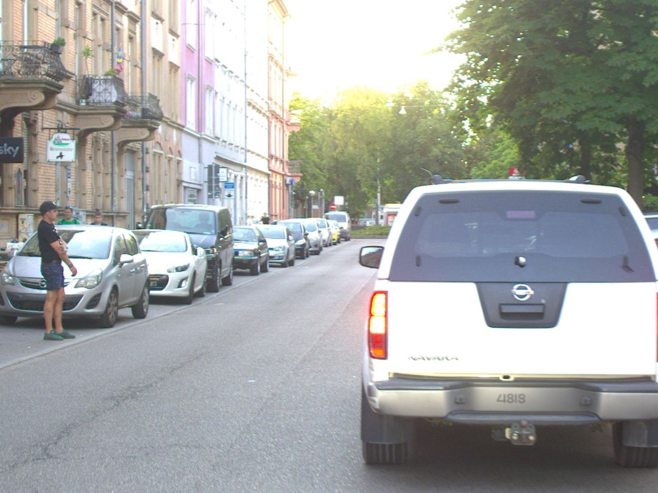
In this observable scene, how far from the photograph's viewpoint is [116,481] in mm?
8969

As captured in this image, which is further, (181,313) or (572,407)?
(181,313)

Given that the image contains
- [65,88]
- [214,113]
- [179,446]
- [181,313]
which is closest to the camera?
[179,446]

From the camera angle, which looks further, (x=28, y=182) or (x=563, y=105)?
(x=28, y=182)

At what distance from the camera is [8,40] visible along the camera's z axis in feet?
97.0

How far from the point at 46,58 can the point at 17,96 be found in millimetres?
3084

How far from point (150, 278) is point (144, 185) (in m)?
27.5

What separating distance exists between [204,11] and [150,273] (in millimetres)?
41009

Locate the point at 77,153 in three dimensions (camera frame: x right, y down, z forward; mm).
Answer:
(-6245, -2311, 38133)

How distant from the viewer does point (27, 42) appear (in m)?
35.4

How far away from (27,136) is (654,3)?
44.9ft

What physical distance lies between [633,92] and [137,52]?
25.1 meters

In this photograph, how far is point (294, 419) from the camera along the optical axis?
11.7 metres

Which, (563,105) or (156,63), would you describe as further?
(156,63)

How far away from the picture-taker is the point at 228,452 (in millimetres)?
10192

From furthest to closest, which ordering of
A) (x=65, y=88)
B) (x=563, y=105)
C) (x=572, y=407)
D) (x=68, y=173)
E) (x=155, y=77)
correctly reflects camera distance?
1. (x=155, y=77)
2. (x=68, y=173)
3. (x=65, y=88)
4. (x=563, y=105)
5. (x=572, y=407)

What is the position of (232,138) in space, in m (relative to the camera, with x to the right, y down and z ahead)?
(-4.55, -5.09, 72.44)

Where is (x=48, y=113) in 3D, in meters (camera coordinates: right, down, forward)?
(-6.79, -3.19, 37.15)

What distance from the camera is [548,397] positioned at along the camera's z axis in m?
8.41

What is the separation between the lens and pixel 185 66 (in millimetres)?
58800

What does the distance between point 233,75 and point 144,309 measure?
47.1 m

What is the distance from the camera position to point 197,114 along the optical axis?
6178 cm

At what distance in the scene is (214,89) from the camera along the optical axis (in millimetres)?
65716
